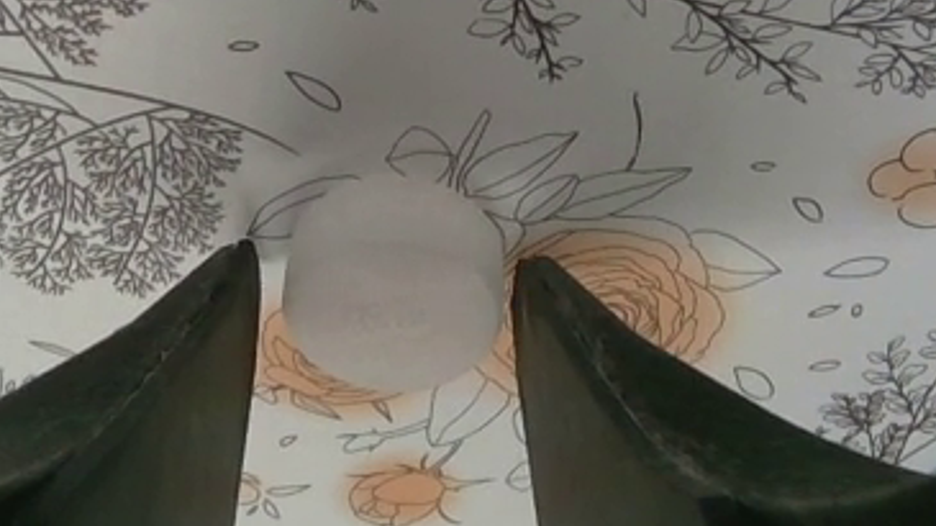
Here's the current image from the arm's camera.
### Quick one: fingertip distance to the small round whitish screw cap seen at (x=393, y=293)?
0.9 centimetres

